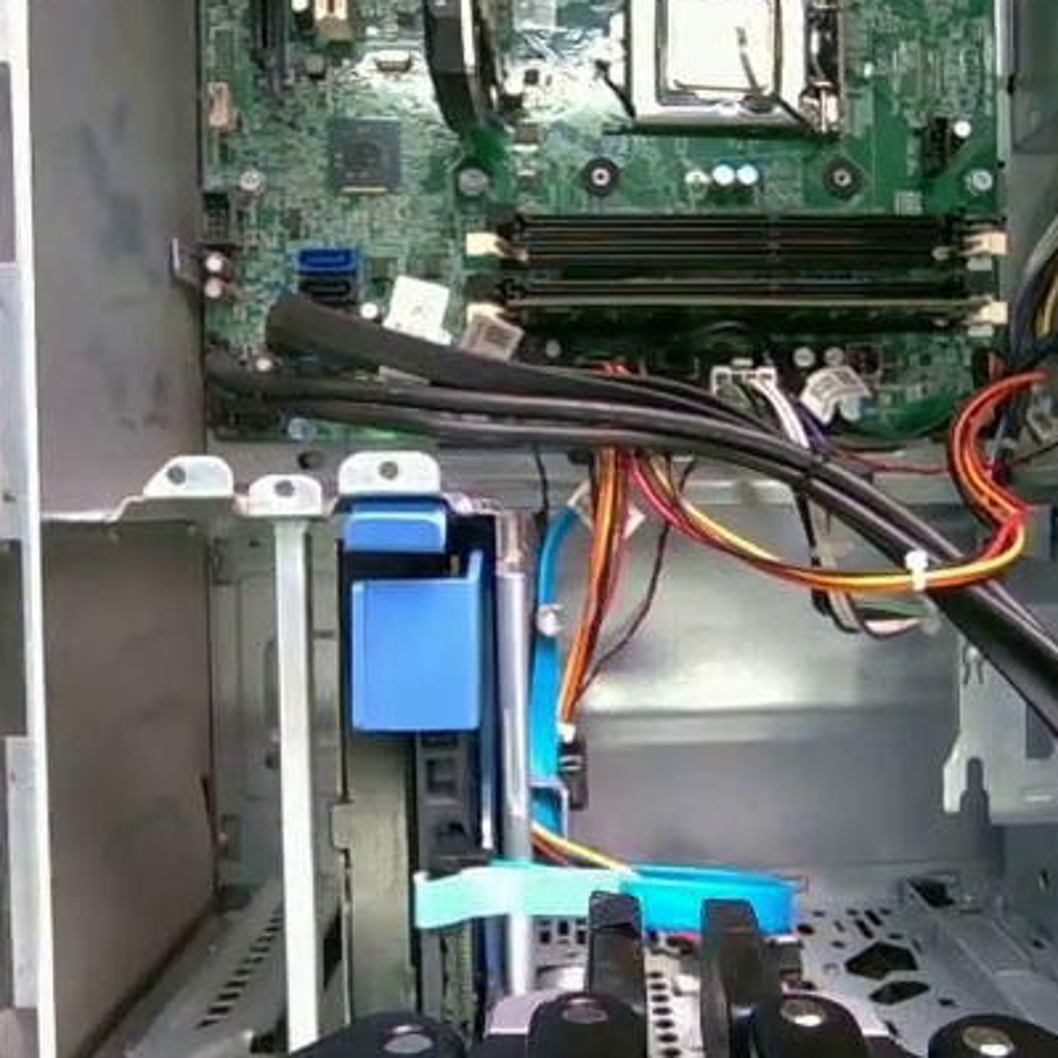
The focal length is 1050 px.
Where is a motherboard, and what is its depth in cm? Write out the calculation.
Location: (666, 128)
Opposite edges: (205, 156), (998, 156)
Size in pixels = 998 - 205 = 793 px
Actual size ≈ 24.6 cm
Depth = focal length × actual size / size in pixels = 1050 × 24.6 / 793 = 32.6 cm
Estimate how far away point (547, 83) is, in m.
0.32
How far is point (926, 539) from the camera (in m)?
0.26
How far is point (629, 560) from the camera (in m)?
0.34
